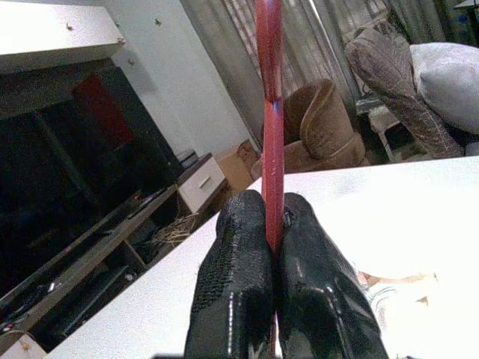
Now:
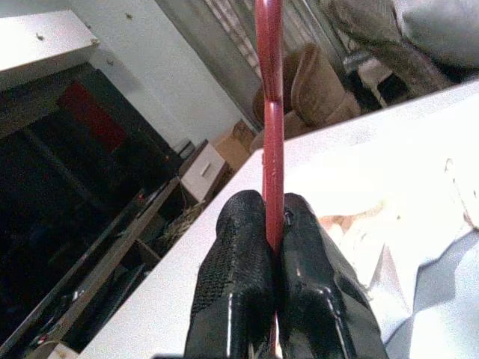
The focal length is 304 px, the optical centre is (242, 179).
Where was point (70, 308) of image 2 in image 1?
[44, 299]
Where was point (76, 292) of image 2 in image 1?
[53, 283]
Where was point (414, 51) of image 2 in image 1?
[426, 110]
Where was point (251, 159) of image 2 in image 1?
[251, 182]
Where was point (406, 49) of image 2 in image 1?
[419, 106]
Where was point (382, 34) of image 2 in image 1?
[399, 88]
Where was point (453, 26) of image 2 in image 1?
[465, 93]
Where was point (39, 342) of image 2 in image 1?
[5, 330]
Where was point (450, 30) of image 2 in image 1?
[462, 96]
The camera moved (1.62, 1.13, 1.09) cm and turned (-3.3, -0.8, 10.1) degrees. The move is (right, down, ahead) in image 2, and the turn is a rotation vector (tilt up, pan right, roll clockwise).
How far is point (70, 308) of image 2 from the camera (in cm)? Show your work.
In image 1: (44, 299)
Lens distortion: small
Without the rotation = (44, 299) rotated by (3.3, 0.8, -10.1) degrees = (76, 310)
Parallax in x = 76 - 70 = 6 px, too small to triangulate
Estimated depth ≈ 115.1 cm
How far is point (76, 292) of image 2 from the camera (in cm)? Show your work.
In image 1: (53, 283)
Lens distortion: small
Without the rotation = (53, 283) rotated by (3.3, 0.8, -10.1) degrees = (82, 293)
Parallax in x = 82 - 76 = 6 px, too small to triangulate
Estimated depth ≈ 124.2 cm
